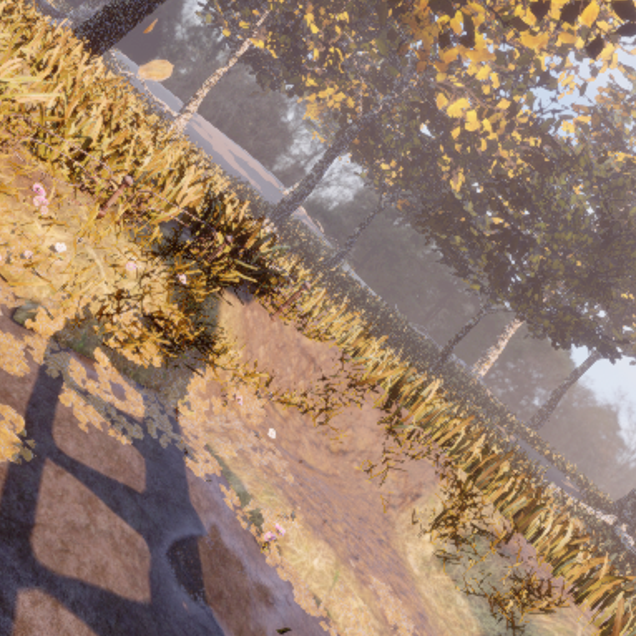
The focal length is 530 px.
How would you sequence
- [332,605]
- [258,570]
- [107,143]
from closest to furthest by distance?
[258,570], [332,605], [107,143]

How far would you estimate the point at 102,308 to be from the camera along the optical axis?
651cm

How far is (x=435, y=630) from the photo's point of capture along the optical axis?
27.3 ft

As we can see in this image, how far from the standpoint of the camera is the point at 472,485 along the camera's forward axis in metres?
11.5

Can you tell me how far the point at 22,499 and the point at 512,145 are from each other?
4568cm

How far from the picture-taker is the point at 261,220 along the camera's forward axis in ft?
36.4

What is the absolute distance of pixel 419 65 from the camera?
87.0ft

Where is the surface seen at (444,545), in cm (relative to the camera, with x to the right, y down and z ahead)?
(221, 402, 1044)

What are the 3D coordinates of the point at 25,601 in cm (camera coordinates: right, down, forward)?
(-186, 177, 346)

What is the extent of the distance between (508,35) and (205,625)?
2282 centimetres

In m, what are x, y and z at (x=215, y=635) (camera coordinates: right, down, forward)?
(-0.89, 2.61, 4.76)

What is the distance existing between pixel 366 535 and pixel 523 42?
22043mm

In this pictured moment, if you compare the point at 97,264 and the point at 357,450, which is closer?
the point at 97,264

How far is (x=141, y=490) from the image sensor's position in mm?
5405

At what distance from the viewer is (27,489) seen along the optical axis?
4142 mm

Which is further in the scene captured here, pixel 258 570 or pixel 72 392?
pixel 258 570

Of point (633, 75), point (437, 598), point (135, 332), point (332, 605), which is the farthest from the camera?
point (633, 75)

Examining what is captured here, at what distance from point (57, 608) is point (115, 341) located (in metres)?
3.83

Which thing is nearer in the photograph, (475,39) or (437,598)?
(437,598)

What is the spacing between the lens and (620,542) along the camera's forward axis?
31202 millimetres

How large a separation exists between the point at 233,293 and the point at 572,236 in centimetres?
2687

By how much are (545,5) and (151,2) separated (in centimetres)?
1344

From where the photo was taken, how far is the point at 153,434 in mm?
6424
